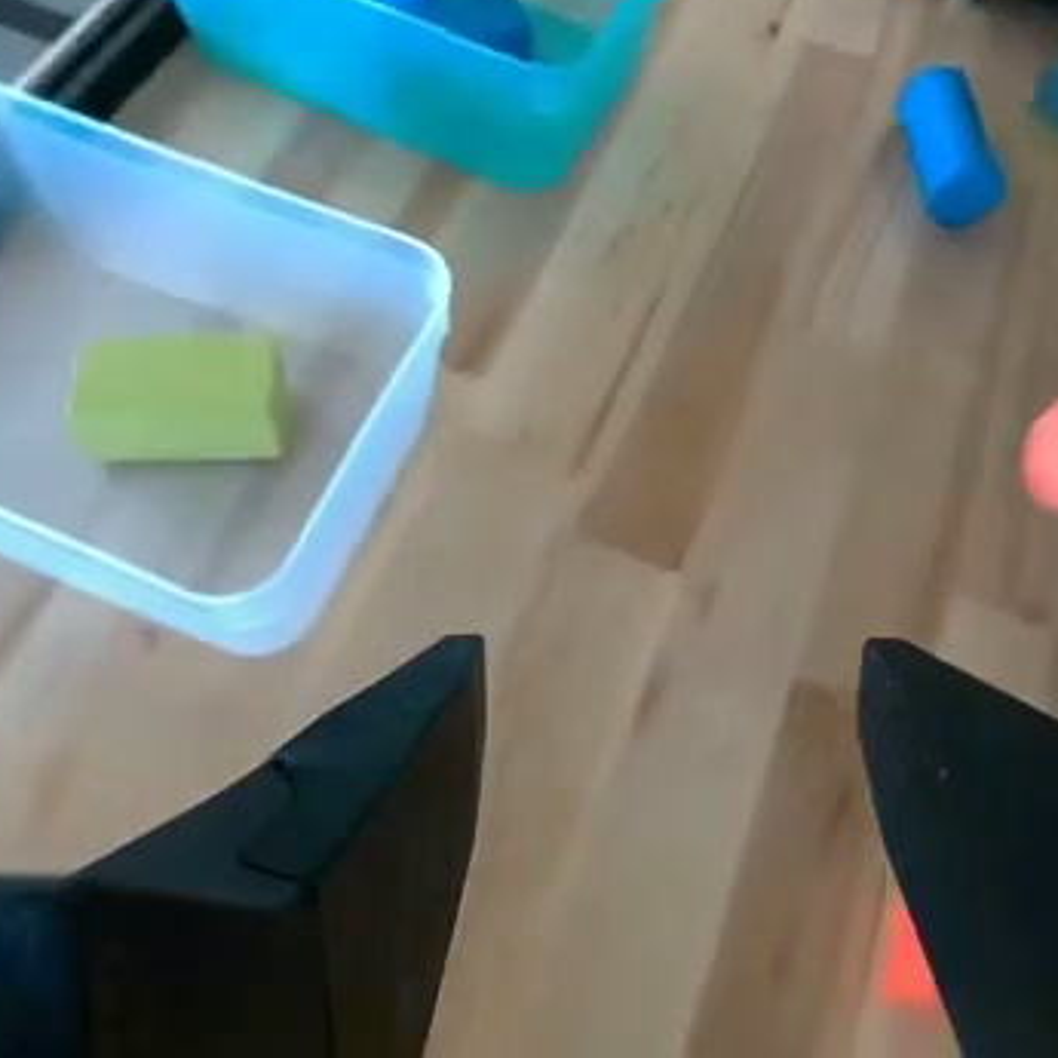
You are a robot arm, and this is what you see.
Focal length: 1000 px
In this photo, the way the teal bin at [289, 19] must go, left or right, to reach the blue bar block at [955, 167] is right.
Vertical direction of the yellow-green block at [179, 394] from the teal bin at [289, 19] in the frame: down
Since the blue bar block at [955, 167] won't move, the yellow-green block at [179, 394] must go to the right in the image to meet it.
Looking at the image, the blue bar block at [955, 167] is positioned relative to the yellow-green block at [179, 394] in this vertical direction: up.
